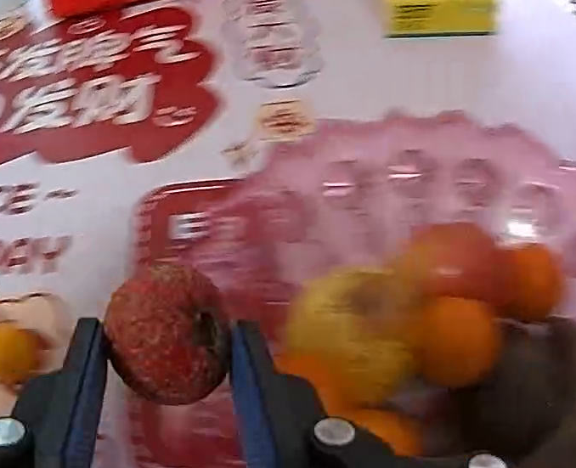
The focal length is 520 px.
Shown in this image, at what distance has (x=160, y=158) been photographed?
0.389m

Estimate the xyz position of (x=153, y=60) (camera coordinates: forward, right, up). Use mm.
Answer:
(481, -129, 172)

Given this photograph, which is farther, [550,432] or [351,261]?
[351,261]

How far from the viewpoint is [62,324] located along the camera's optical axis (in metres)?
0.294

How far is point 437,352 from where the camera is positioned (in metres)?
0.217

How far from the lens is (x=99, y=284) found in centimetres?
31.5

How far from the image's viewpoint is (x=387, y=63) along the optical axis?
475 mm

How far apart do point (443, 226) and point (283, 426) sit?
0.673ft

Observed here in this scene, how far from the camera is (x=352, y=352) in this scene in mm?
220

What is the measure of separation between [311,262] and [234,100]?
7.86 inches

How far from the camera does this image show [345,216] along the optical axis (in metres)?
0.309

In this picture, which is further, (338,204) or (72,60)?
(72,60)

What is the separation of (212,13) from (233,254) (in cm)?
38.5

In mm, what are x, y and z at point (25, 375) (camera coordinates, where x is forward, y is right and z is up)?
(259, -144, -83)

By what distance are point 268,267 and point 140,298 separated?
0.547 ft

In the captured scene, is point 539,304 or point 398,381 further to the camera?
point 539,304

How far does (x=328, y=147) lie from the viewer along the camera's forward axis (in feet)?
0.995

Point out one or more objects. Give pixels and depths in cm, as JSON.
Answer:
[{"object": "brown fruit", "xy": [544, 391], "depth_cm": 21.4}, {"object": "lighter red speckled fruit", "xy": [165, 335], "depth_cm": 11.0}]
